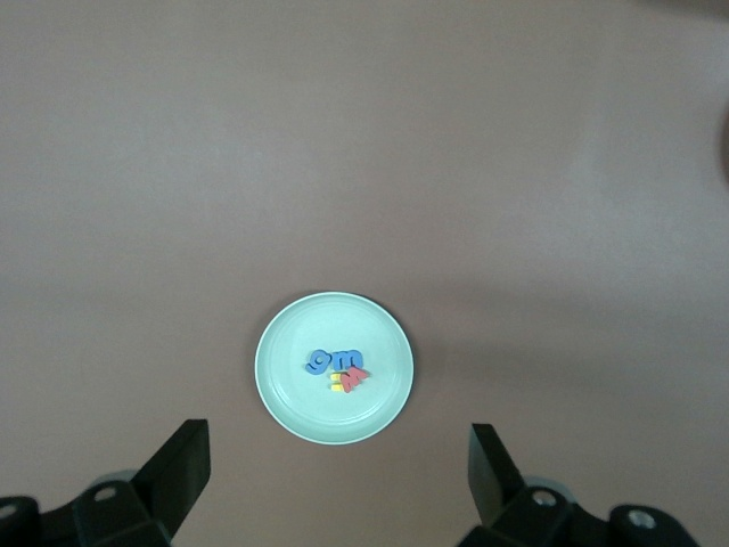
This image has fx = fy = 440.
From the viewpoint of this photo, the surface at (197, 215) is 55.5 centimeters away.
The distance from the surface at (297, 39) to the green plate at (285, 389) is 43.8 centimeters.
The distance from the camera to the green plate at (285, 389) comes out to 57.6 centimeters.
The distance from the camera to the surface at (403, 504) is 60.5 centimeters.
The distance from the camera to the surface at (447, 525) comes out to 61.0 centimeters.
From the lens, the surface at (361, 365) is about 57.6 centimeters away.
The surface at (673, 147) sits 55.9 centimeters from the camera.
